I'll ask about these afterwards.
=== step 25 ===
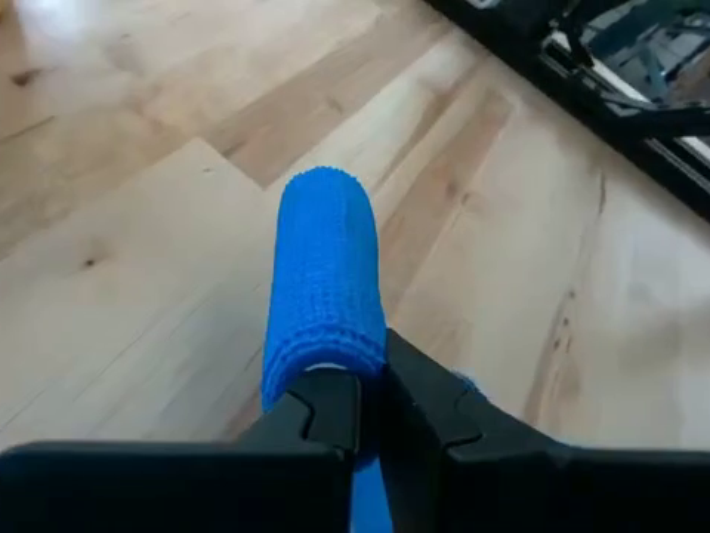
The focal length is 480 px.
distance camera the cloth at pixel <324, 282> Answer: I'd say 10.6 centimeters.
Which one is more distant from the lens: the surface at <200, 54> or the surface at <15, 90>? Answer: The surface at <200, 54>, it's more distant.
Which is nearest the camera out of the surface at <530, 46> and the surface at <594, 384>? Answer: The surface at <594, 384> is closer to the camera.
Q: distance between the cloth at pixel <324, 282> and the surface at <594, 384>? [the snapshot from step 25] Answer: Close to 22.9 centimeters.
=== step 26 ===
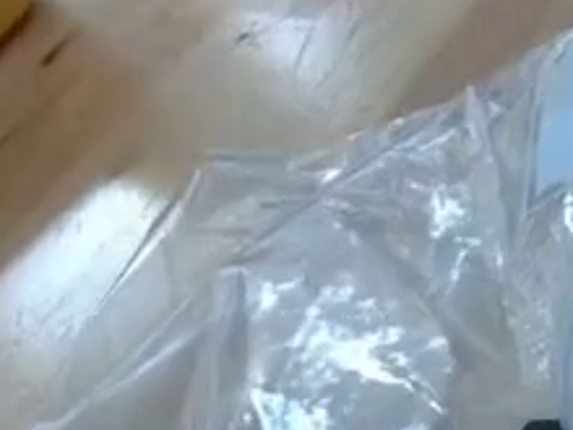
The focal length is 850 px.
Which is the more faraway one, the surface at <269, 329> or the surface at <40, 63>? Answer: That would be the surface at <40, 63>.
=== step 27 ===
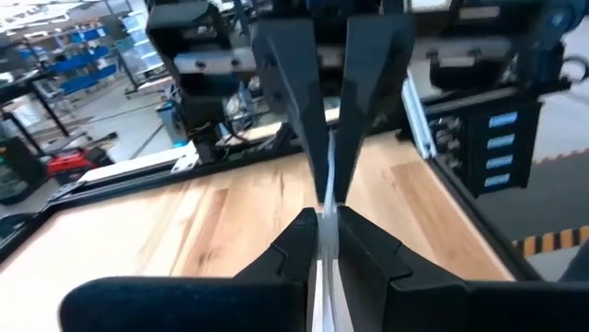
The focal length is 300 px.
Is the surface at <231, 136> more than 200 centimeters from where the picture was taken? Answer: No
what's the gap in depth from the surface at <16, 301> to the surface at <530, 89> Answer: It's 7.2 centimeters farther away.
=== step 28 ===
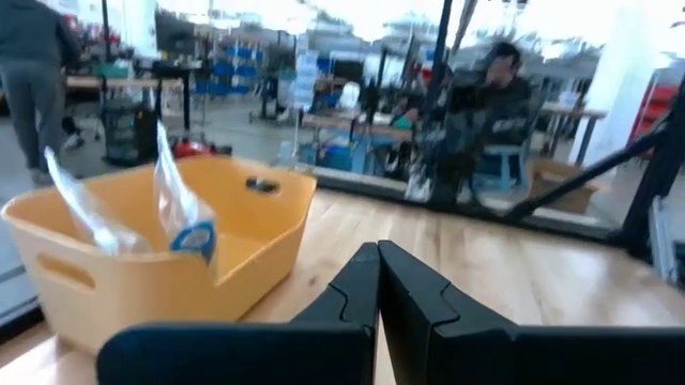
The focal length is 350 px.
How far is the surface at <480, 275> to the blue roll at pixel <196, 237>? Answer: It comes to 39.5 centimeters.
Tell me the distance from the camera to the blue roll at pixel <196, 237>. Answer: Its depth is about 30.3 centimeters.
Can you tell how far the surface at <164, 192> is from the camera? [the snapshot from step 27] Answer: Somewhere near 57.1 centimeters.
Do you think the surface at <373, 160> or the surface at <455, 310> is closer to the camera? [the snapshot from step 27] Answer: The surface at <455, 310>.
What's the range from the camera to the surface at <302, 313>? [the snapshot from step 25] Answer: 9.8 centimeters.
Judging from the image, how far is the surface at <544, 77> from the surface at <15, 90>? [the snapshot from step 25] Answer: About 43.6 centimeters apart.
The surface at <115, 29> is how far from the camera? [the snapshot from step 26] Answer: 37.9 centimeters or so.
